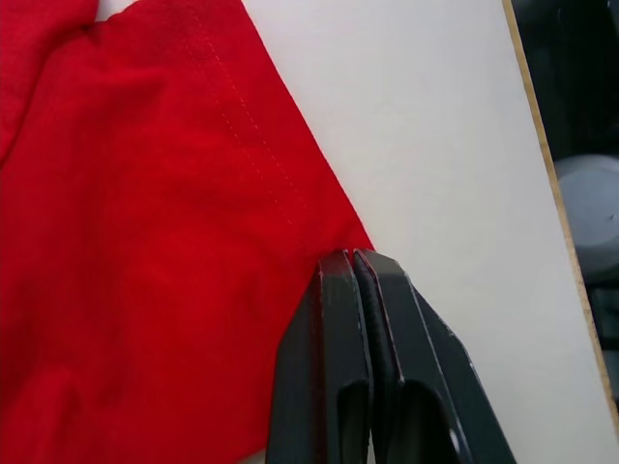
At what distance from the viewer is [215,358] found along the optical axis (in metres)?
0.092

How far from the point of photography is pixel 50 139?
0.313 ft

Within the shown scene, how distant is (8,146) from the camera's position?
0.313 feet

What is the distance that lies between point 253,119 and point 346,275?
0.054 meters

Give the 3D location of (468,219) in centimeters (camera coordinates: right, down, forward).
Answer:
(4.7, -0.3, 11.2)

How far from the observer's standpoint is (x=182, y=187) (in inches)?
3.89

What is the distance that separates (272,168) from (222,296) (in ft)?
0.116

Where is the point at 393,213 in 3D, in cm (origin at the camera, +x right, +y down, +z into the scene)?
(2.4, -0.5, 10.9)

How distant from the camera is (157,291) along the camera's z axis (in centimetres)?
9.4

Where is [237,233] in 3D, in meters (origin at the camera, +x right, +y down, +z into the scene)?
(-0.019, 0.001, 0.098)

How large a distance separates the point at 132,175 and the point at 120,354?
0.147 ft

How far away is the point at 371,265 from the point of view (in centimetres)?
7.8

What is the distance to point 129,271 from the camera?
95 millimetres

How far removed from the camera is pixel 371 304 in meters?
0.069

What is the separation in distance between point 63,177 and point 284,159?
56mm

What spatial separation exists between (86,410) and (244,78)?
3.62 inches

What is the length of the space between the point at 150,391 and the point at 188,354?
0.012 m

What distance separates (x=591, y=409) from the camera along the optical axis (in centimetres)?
10.6
